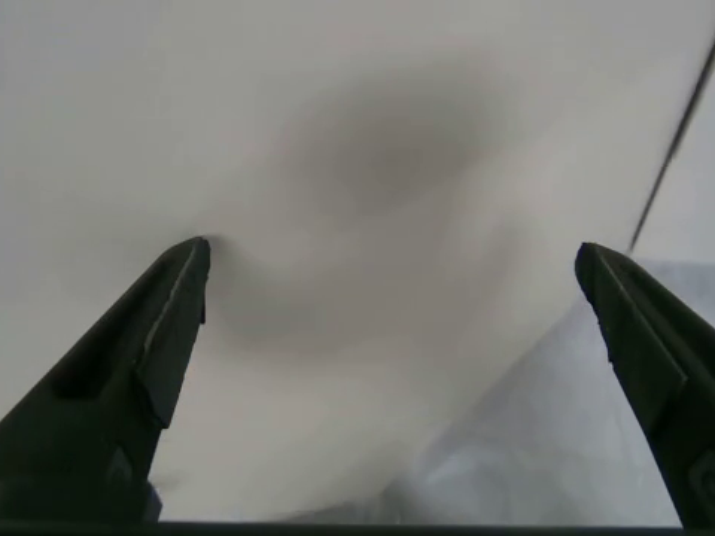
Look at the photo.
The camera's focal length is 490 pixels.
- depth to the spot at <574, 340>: 667 millimetres.
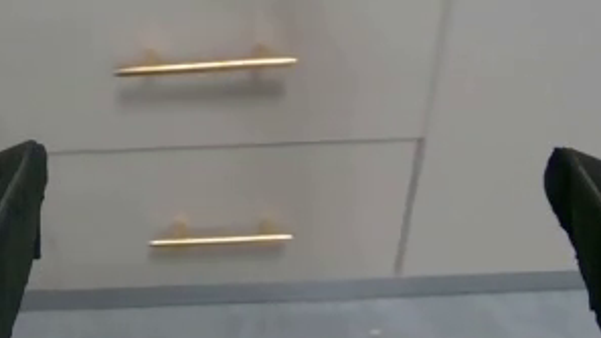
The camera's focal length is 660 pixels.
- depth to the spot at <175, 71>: 573 millimetres.
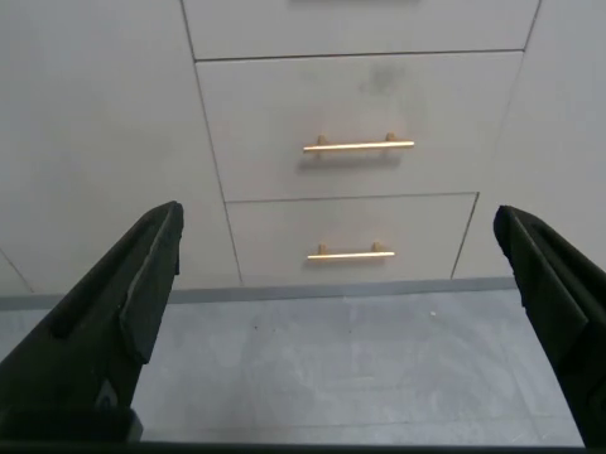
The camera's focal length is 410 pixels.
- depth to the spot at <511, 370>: 774 millimetres.
